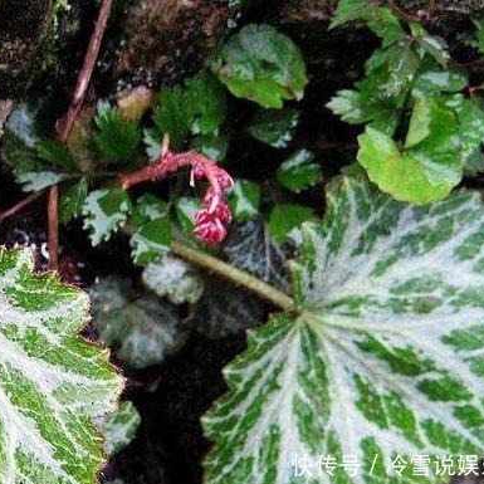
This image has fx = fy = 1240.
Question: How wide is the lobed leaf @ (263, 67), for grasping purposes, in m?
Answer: around 0.016 meters

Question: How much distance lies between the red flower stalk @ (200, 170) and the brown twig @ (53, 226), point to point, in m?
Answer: around 0.039 meters

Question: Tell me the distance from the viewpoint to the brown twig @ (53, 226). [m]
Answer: around 0.221 meters

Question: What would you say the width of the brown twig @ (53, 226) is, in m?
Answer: around 0.002 meters

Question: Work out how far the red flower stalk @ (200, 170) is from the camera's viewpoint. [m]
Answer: around 0.191 meters

